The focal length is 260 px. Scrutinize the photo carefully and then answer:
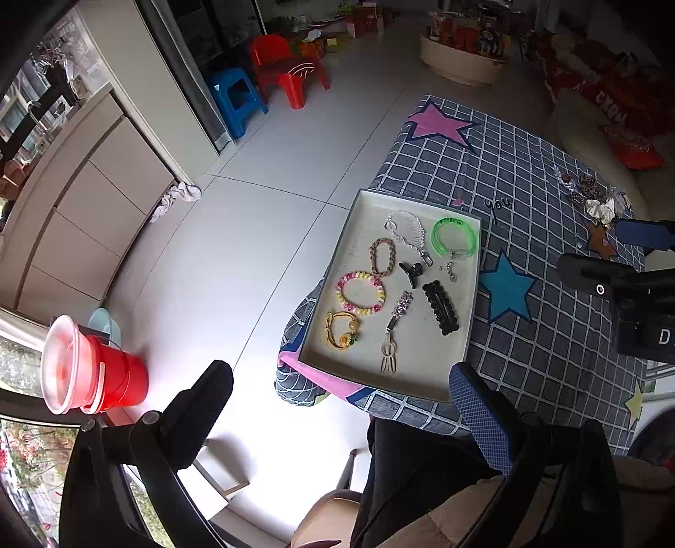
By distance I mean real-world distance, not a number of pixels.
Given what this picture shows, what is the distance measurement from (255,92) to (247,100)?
0.258 ft

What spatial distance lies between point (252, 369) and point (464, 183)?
2.981 feet

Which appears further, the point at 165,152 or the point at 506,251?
the point at 165,152

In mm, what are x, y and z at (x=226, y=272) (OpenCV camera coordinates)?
(-500, -68, 1063)

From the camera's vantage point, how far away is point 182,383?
2.996ft

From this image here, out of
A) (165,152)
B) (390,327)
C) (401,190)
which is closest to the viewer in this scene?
(390,327)

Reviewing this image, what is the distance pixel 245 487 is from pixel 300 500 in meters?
0.226

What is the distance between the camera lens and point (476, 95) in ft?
4.585

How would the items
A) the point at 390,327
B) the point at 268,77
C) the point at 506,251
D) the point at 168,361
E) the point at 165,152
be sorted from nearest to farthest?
the point at 390,327 < the point at 506,251 < the point at 168,361 < the point at 165,152 < the point at 268,77

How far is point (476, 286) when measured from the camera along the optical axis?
329 mm

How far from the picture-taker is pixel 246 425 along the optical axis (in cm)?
84.8

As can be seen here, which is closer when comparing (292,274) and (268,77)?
(292,274)

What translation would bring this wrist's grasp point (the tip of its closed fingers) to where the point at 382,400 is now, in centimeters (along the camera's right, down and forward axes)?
(5.6, 11.5, 19.3)

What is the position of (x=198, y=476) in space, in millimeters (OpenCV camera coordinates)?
(-558, 740, 705)

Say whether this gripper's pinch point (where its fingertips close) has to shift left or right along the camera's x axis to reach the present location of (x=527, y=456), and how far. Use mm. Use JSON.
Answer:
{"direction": "right", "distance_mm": 54}

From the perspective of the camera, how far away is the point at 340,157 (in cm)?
123.1

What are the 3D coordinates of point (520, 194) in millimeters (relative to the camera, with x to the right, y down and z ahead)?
(369, -192, 416)

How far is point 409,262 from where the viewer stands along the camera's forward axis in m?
0.383

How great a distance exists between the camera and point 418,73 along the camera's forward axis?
1547 mm

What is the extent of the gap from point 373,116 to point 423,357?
152.8 centimetres

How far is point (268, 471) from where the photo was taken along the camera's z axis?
78.2 cm

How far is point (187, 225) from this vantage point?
119.0 cm

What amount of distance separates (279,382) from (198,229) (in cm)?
107.8

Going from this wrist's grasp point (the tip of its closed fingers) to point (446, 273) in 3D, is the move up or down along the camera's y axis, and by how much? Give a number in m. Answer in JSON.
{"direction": "up", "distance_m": 0.058}

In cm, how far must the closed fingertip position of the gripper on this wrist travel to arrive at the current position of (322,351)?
22.9

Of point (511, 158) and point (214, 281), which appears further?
point (214, 281)

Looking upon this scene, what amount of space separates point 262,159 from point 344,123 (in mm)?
535
